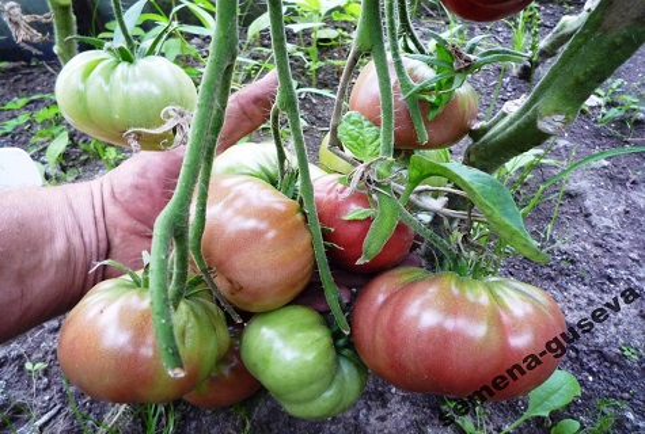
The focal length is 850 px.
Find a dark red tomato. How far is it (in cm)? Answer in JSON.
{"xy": [458, 332], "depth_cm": 44.8}
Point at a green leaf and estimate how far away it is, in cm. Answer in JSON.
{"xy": [482, 200], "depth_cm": 37.3}
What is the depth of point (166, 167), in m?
0.664
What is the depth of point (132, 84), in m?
0.576
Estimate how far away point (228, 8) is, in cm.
36.4
